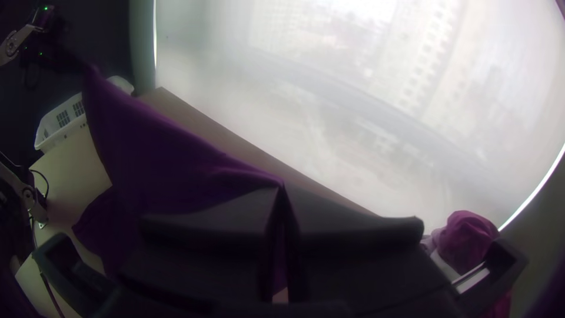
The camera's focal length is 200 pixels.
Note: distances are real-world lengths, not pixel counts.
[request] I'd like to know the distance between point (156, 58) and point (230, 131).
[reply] About 85.3 centimetres.
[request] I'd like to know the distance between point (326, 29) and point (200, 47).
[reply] About 55.7 centimetres.
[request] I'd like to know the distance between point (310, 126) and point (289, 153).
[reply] About 13.0 centimetres.
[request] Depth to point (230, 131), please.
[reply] About 62.5 centimetres.
